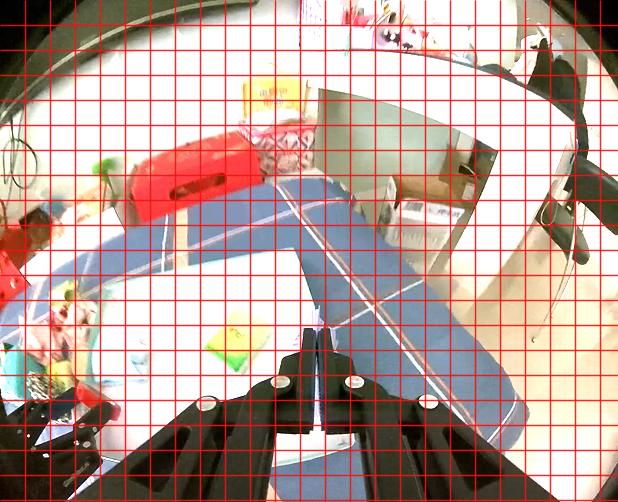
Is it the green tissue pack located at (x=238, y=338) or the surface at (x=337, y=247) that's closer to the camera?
Of the green tissue pack located at (x=238, y=338) and the surface at (x=337, y=247), nearest the camera position is the green tissue pack located at (x=238, y=338).

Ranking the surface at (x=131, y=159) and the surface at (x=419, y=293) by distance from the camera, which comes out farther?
Seen from the camera, of the surface at (x=131, y=159) and the surface at (x=419, y=293) the further one is the surface at (x=131, y=159).

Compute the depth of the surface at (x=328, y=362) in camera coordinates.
The distance from the camera to the surface at (x=328, y=362) is 90 mm.

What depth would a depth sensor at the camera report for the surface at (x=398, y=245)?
The surface at (x=398, y=245) has a depth from the camera of 659 mm.

